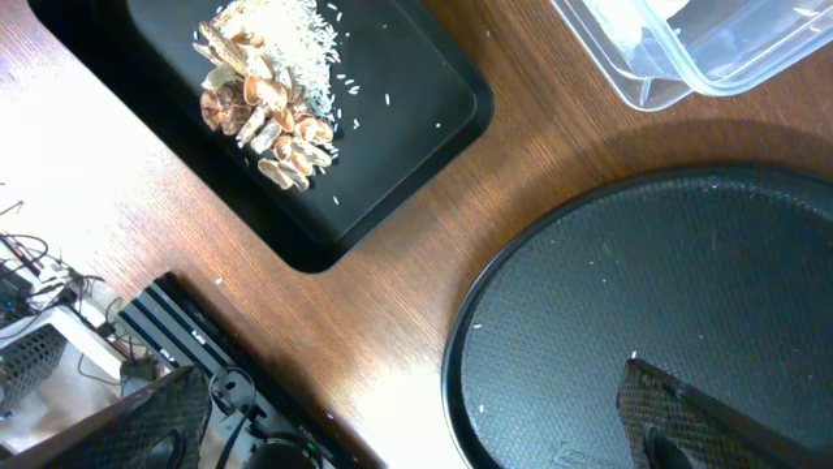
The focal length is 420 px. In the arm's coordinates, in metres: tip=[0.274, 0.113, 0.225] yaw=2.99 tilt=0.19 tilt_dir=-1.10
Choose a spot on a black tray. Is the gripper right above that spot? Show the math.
Black tray: pixel (128, 37)
Where the gripper would land: (451, 187)
Gap right in the image ~ -0.242 m
Gap up in the image ~ 0.106 m
Image right, in the arm's axes = (cos(yaw), sin(yaw)) = (cos(2.99), sin(2.99)) = (-0.989, 0.151)
Image up, in the arm's axes = (-sin(yaw), cos(yaw)) = (-0.151, -0.989)
Move = gap right * image right + gap up * image up = -0.242 * (-0.989, 0.151) + 0.106 * (-0.151, -0.989) = (0.223, -0.141) m
Target = tip + move = (0.274, 0.113) + (0.223, -0.141) = (0.497, -0.028) m
Distance to move = sqrt(0.223**2 + (-0.141)**2) = 0.264 m
Lined up (within 0.02 m)? 0.264 >= 0.02, so no
